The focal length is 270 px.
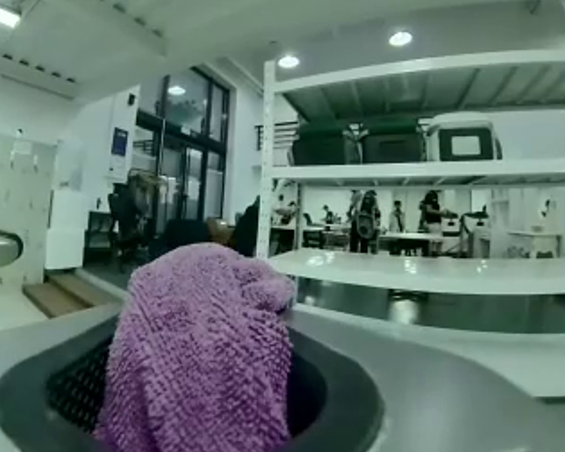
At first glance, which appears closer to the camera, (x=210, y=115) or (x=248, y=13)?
(x=248, y=13)

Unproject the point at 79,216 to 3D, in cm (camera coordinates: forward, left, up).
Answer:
(298.8, 266.9, 2.9)

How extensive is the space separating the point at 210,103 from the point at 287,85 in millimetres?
5320

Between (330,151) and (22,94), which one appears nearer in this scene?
(330,151)

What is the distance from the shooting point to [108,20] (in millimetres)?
1491

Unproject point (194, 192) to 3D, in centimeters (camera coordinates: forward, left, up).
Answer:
(578.0, 190.9, 70.3)

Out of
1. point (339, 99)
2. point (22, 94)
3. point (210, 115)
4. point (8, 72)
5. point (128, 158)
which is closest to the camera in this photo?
point (339, 99)

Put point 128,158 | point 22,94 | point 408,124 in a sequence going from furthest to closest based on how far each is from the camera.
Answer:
point 128,158
point 22,94
point 408,124

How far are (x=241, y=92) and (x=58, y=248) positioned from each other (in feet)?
18.753

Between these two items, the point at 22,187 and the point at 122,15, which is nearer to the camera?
the point at 122,15

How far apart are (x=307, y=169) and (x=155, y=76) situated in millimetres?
2375

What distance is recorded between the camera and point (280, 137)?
24.709ft

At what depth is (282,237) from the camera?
13.722 feet

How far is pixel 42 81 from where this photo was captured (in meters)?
2.311

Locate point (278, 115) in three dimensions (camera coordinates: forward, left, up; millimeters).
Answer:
(7667, -12, 3176)

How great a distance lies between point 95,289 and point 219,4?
127.70 inches

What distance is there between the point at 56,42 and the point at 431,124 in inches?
134.67

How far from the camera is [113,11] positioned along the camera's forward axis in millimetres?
1510

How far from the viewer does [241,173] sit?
271.61 inches

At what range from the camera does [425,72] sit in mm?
1077

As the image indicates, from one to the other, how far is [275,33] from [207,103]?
178.30 inches

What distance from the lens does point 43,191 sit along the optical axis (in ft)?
7.935

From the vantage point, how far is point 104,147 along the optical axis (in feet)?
11.511
